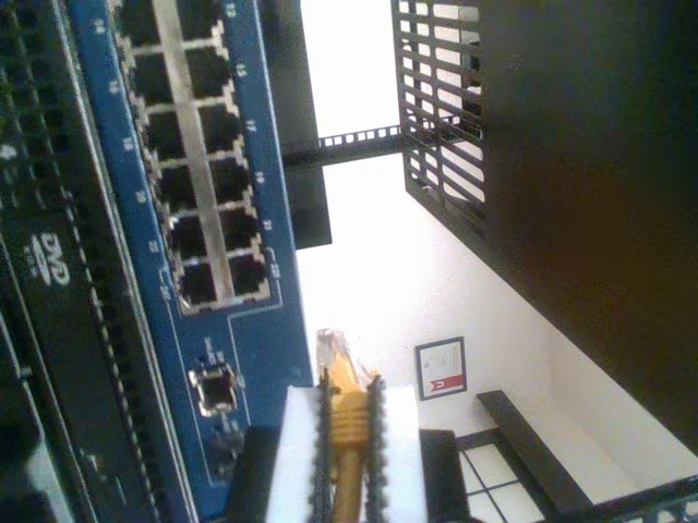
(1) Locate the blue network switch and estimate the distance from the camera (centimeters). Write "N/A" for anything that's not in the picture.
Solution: [274, 316], 19.5 centimetres
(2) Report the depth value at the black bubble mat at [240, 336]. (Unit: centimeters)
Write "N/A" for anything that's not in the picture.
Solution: N/A
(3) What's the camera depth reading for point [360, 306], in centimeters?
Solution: about 301.4 centimetres
